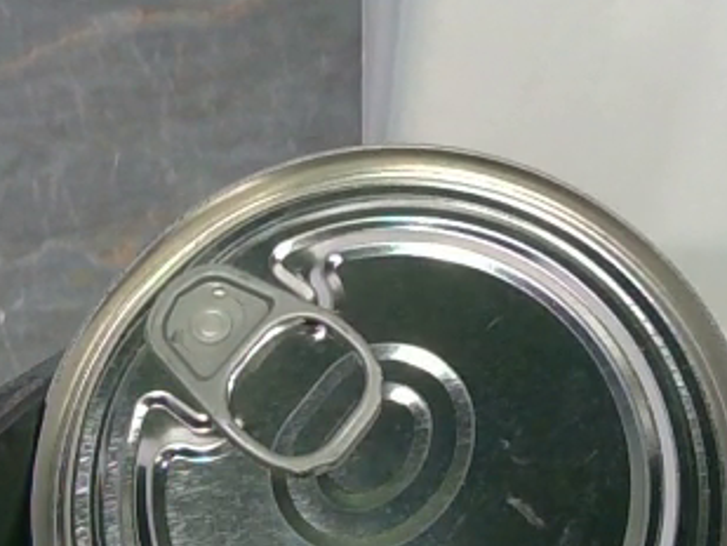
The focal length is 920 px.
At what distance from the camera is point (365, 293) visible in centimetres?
11.5

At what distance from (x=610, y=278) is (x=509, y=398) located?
2.0 centimetres

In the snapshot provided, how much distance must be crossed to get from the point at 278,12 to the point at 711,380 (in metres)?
0.43

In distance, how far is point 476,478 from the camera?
107 millimetres

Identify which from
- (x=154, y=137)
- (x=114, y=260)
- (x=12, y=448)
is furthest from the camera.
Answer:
(x=154, y=137)

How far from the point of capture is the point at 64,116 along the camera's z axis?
45.5 cm

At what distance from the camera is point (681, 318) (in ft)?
0.36

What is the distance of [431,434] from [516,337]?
0.051ft

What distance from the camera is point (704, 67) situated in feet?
0.79

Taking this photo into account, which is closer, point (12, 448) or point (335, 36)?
point (12, 448)

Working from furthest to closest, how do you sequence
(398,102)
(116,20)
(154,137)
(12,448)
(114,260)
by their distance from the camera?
(116,20) → (154,137) → (114,260) → (398,102) → (12,448)

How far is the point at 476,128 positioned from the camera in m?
0.26

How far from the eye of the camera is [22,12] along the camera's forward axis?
1.605 ft

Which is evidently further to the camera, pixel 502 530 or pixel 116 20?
pixel 116 20

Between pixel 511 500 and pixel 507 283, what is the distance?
0.03 meters

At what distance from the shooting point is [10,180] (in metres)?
0.44

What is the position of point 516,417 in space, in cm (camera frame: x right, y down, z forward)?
(1.8, 1.7, 10.9)

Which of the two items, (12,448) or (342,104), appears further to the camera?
(342,104)

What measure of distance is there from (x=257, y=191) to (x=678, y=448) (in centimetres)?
6.0

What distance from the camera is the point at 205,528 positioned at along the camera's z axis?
106mm

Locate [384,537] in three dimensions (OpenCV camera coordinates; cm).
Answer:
(0.3, 3.0, 10.5)

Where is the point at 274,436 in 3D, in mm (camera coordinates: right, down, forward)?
(-10, 19, 109)
